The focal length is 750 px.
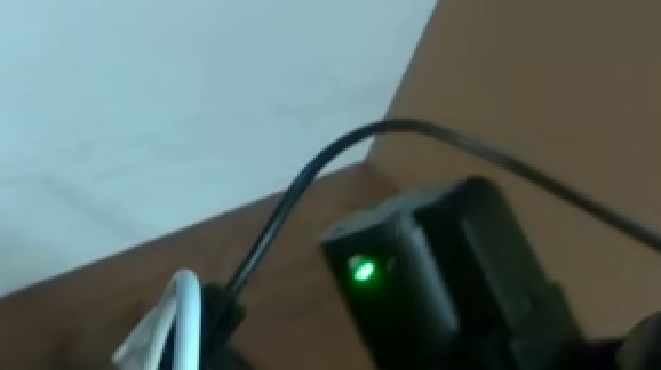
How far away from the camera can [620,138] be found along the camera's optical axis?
2.822 ft

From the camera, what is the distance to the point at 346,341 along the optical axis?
0.785 m

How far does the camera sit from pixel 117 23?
560 millimetres

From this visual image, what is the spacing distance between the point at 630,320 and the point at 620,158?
18.5 centimetres

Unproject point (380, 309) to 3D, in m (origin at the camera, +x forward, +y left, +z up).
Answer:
(0.287, -0.017, -0.046)

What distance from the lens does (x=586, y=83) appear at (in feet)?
2.838

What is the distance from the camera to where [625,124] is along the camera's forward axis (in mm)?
853

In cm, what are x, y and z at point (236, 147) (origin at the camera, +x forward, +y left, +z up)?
(80.2, 10.4, 4.1)

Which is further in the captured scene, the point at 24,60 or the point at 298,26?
the point at 298,26

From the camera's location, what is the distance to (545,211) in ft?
3.055

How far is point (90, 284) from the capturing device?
0.704 metres

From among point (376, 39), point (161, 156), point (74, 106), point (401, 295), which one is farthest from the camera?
point (376, 39)

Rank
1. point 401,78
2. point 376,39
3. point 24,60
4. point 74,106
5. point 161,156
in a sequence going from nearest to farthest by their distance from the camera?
point 24,60 → point 74,106 → point 161,156 → point 376,39 → point 401,78

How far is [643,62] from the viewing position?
827 millimetres

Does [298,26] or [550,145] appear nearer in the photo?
[298,26]

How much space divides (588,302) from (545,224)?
9.9 cm

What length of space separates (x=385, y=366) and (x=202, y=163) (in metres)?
0.508

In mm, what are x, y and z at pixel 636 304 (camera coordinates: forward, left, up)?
(896, -326, -131)

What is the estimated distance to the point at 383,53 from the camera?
92.5cm

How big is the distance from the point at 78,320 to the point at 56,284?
49 mm

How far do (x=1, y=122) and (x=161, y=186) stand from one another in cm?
23.1

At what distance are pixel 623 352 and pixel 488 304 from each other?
51 millimetres

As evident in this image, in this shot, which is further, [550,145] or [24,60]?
[550,145]
